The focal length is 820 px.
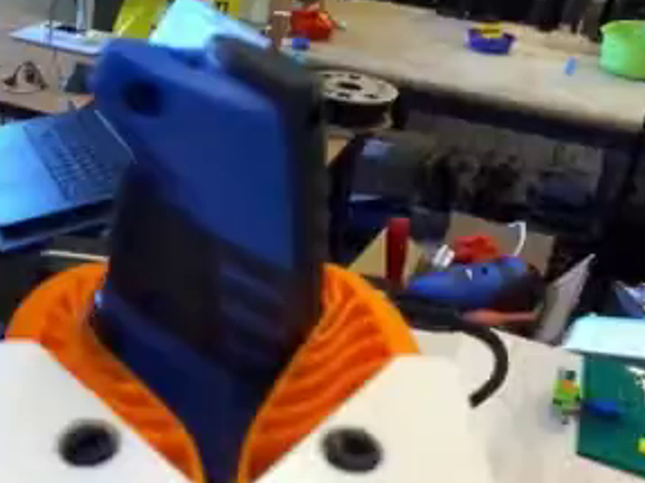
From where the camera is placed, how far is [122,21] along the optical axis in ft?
6.214

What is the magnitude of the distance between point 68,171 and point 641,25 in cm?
194.1

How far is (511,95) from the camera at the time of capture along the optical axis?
210.7 centimetres

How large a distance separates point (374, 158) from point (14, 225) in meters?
1.912

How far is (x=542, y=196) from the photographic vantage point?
3005mm

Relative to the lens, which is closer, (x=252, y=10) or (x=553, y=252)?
(x=553, y=252)

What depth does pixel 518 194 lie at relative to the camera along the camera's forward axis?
3.025 m

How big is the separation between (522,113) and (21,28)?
50.68 inches

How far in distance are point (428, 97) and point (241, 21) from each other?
585mm

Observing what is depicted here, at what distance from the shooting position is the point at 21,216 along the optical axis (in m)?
0.962

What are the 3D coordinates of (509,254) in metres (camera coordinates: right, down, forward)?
(0.251, 0.018, 1.190)

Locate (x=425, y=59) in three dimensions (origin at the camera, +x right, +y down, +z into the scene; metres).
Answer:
(0.275, -0.501, 2.311)

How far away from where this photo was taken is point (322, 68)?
7.040 feet

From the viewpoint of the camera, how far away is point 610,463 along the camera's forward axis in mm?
720

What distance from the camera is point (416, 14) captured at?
2.811m

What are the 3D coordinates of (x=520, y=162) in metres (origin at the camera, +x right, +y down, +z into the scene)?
(0.726, -0.299, 3.234)

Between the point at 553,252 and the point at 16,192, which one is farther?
the point at 553,252

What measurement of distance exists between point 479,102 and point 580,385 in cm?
139.7

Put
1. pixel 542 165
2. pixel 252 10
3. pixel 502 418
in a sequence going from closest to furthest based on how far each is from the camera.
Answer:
pixel 502 418 → pixel 252 10 → pixel 542 165

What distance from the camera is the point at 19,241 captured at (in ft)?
3.071

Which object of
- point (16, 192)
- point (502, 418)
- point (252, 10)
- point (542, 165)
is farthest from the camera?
point (542, 165)

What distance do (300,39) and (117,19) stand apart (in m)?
0.514

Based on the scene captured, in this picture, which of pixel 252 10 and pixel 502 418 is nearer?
pixel 502 418
